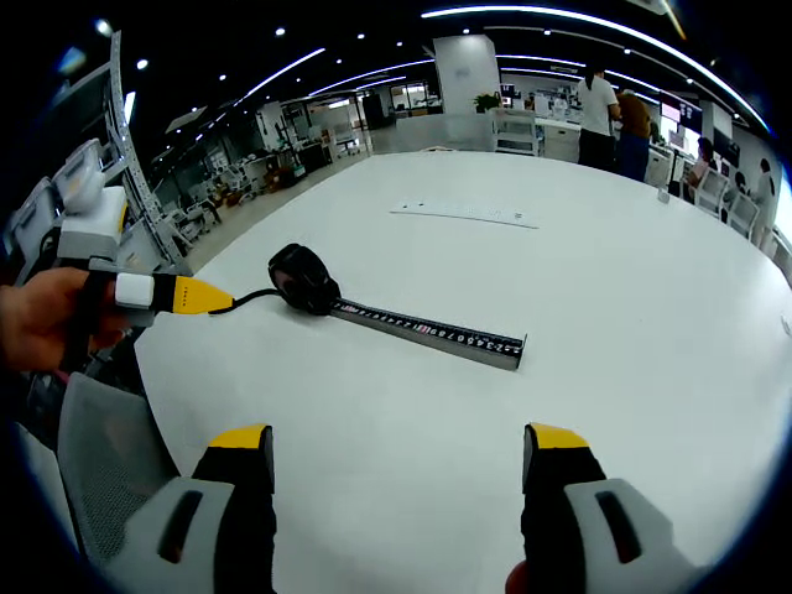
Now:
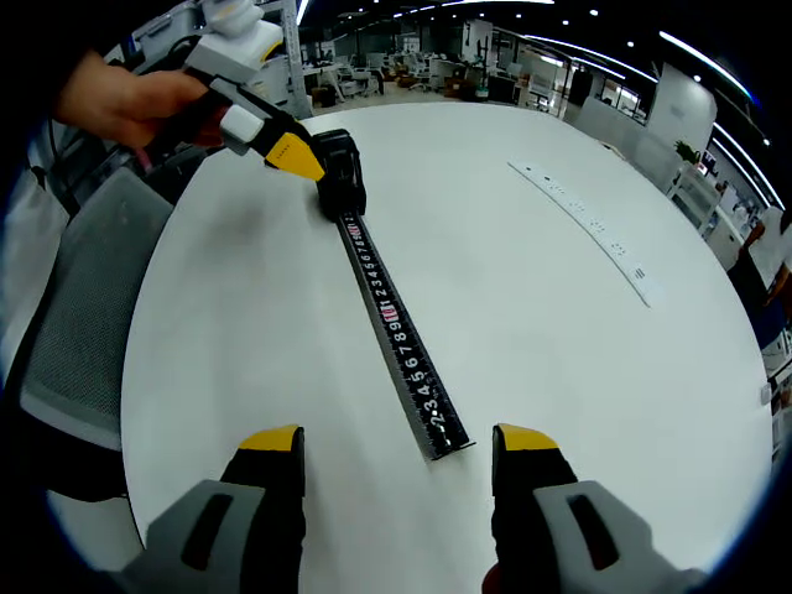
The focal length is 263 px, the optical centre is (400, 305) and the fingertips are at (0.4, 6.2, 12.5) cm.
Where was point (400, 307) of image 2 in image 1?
[425, 322]
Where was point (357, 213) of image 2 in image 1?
[338, 298]
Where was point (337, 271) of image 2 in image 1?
[363, 338]
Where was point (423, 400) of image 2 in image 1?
[483, 347]
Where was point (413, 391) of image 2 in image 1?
[475, 348]
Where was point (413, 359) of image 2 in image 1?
[460, 335]
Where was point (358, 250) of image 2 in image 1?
[366, 316]
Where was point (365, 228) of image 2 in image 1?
[354, 302]
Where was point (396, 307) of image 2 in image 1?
[423, 324]
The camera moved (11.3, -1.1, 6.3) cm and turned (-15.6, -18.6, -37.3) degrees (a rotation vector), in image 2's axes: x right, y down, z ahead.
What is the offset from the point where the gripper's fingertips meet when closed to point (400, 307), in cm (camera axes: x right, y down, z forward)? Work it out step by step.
Match in image 1: (425, 322)
Lens distortion: small
Without the rotation = (425, 322) rotated by (15.6, 18.6, 37.3) degrees = (518, 295)
Parallax in x = 518 - 400 = 118 px
Pixels from centre = 518 - 400 = 118 px
Depth = (focal length · move right - pixels from centre · move ahead) / parallax = (263 · 11.3 - 118 · 6.3) / 118 = (2971.9 - 743.4) / 118 = 2228.5 / 118 = 18.9 cm
Right of the camera = (x - centre x) · depth / focal length = (400 - 400) · 18.9 / 263 = 0.0 cm
Down from the camera = (y - centre y) · depth / focal length = (307 - 305) · 18.9 / 263 = 0.1 cm
From the fingertips = (right, down, depth) - fingertips = (0.0, 0.1, 18.9) - (0.4, 6.2, 12.5) = (-0.4, -6.1, 6.4) cm
Between the fingers? no
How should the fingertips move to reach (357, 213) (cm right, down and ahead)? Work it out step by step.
Match in image 1: (338, 298)
Lens distortion: small
Without the rotation = (338, 298) rotated by (15.6, 18.6, 37.3) degrees = (459, 219)
Parallax in x = 459 - 357 = 102 px
Pixels from centre = 459 - 400 = 59 px
Depth = (focal length · move right - pixels from centre · move ahead) / parallax = (263 · 11.3 - 59 · 6.3) / 102 = (2971.9 - 371.7) / 102 = 2600.2 / 102 = 25.5 cm
Right of the camera ≈ -4.5 cm
Down from the camera ≈ -9.4 cm
From the fingertips = (right, down, depth) - fingertips = (-4.5, -9.4, 25.5) - (0.4, 6.2, 12.5) = (-4.9, -15.6, 13.0) cm
Between the fingers? no
